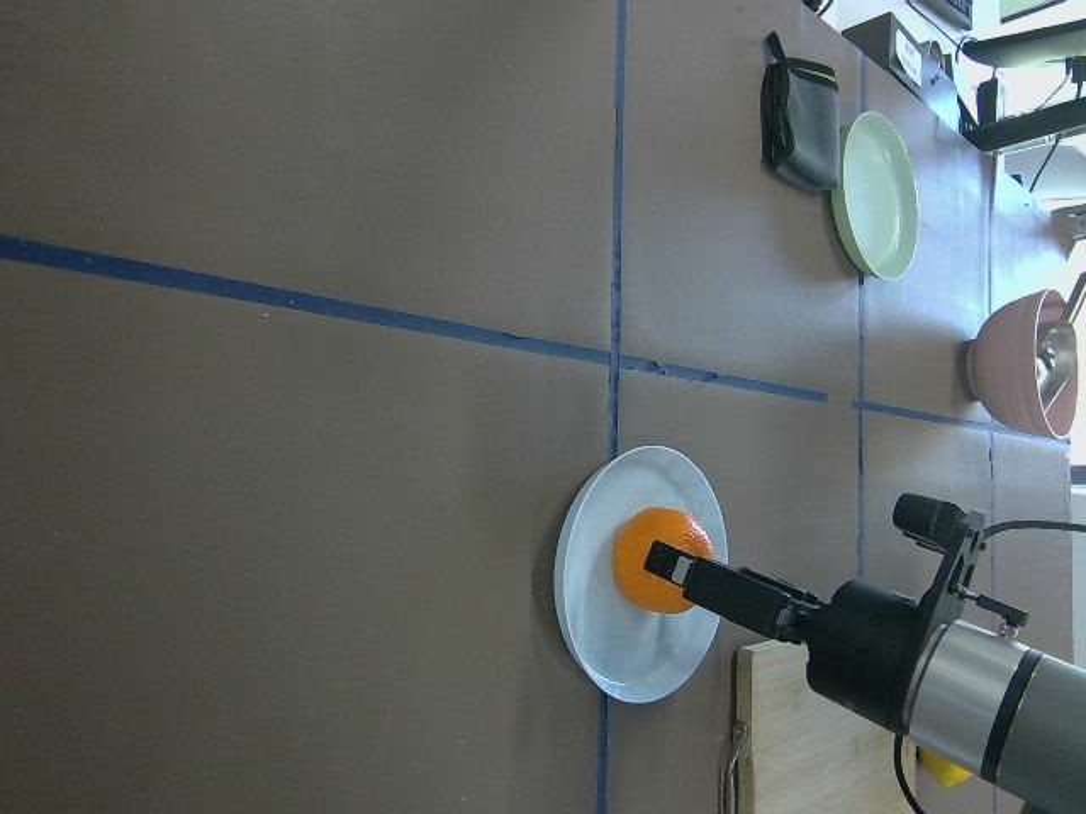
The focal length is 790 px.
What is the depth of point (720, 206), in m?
0.69
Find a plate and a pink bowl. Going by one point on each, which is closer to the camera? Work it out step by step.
Plate: at (876, 211), depth ≈ 88.9 cm
Pink bowl: at (1005, 348), depth ≈ 100.3 cm
Compare the depths: 88.9 < 100.3
Closer to the camera: plate
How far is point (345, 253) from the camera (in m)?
0.44
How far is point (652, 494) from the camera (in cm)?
60.4
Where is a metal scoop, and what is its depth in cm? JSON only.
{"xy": [1058, 355], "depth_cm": 110.8}
